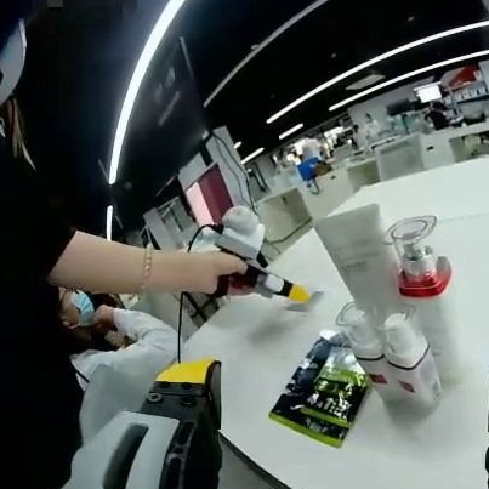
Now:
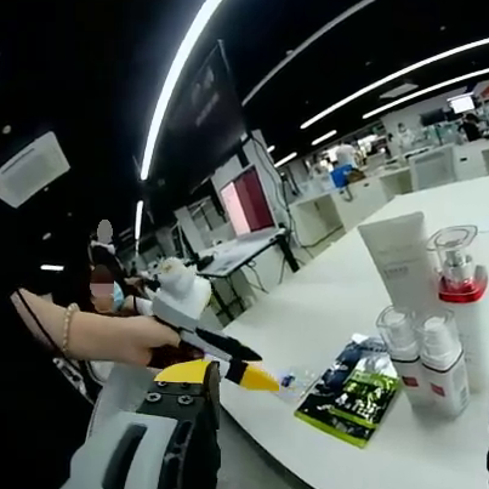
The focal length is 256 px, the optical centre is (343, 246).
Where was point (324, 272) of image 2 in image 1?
[291, 268]
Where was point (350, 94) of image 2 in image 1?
[315, 86]
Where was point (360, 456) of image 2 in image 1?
[337, 456]
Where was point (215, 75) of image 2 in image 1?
[176, 74]
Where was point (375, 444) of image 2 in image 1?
[350, 443]
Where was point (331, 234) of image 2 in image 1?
[300, 228]
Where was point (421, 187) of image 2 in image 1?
[387, 177]
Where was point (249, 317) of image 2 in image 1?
[221, 318]
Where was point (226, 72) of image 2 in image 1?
[187, 69]
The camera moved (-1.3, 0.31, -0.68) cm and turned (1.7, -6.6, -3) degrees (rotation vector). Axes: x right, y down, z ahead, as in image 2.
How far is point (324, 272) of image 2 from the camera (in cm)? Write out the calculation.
In image 1: (291, 268)
Lens distortion: small
Without the rotation = (291, 268) rotated by (-1.7, 6.6, 3) degrees = (320, 273)
Parallax in x = 320 − 324 = -4 px, too small to triangulate
Depth ≈ 71.3 cm
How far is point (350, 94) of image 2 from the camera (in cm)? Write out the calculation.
In image 1: (315, 86)
Lens distortion: too large to triangulate
Depth ≈ 454.3 cm
